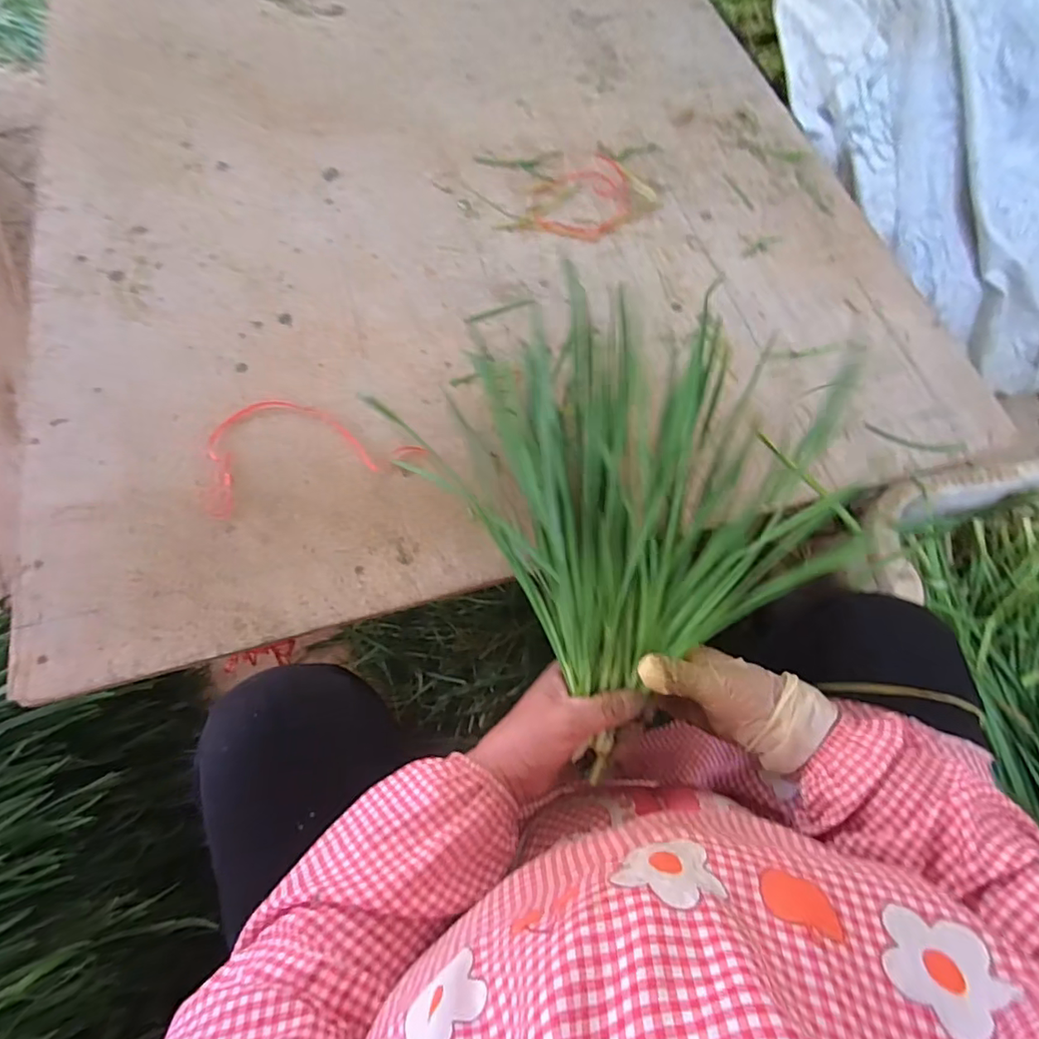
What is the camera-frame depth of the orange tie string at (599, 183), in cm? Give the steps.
Edges: (533, 215), (632, 215)
Actual size across the view ~ 11.7 cm
Apparent size = 632 - 533 = 99 px
Focal length ~ 540 px
Distance from the camera = focal length * actual size / apparent size = 540 * 11.7 / 99 = 63.8 cm
